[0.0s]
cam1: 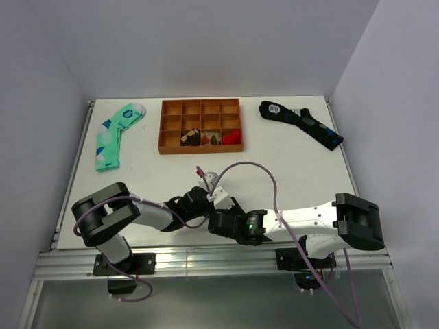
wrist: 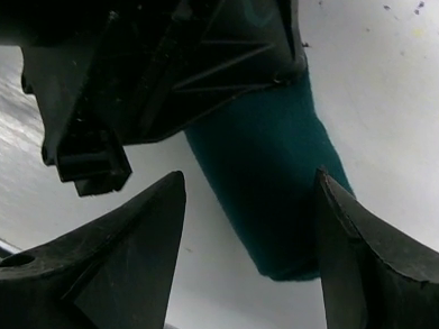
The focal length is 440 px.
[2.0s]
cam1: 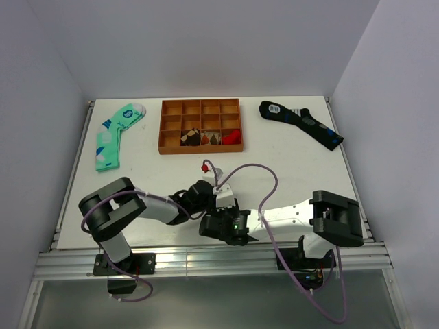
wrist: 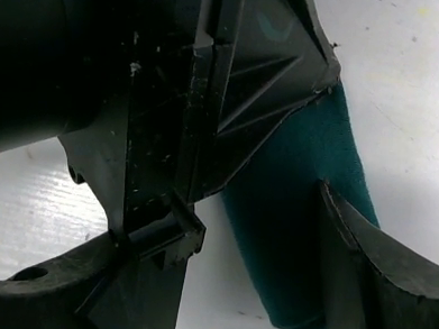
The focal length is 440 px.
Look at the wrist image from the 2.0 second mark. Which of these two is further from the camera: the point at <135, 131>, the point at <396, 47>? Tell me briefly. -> The point at <396, 47> is deeper.
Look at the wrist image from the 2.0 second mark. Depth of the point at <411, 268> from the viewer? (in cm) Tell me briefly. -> 7 cm or so.
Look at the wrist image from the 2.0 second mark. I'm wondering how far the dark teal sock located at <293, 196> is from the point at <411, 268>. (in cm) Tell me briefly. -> Looks like 9 cm.
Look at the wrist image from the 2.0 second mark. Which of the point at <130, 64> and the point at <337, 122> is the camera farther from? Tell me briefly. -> The point at <337, 122>, I'd say.
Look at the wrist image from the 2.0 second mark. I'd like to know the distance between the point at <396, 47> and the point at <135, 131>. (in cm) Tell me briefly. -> Roughly 13 cm.
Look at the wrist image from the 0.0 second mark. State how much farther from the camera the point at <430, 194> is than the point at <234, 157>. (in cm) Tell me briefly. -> Approximately 5 cm.
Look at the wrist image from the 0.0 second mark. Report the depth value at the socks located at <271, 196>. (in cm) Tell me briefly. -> Roughly 15 cm from the viewpoint.
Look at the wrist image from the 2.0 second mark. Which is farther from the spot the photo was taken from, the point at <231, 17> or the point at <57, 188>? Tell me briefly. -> The point at <57, 188> is further away.
